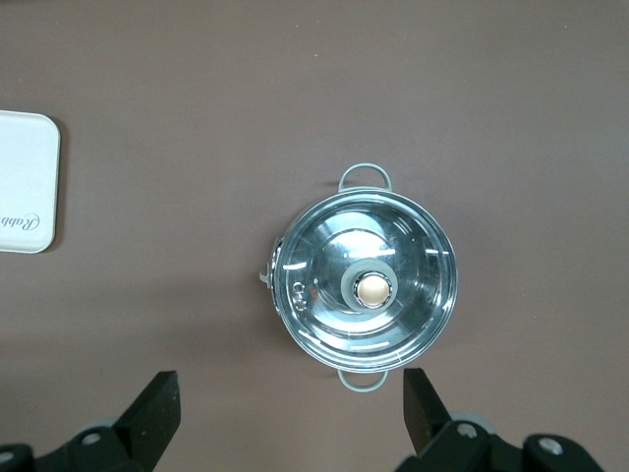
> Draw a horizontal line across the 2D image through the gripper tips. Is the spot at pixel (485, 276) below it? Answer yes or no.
No.
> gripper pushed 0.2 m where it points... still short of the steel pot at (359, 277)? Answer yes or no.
Yes
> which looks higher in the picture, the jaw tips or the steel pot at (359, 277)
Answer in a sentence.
The steel pot at (359, 277) is higher in the picture.
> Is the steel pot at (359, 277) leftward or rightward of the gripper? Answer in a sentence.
Relative to my fingers, the steel pot at (359, 277) is on my right.
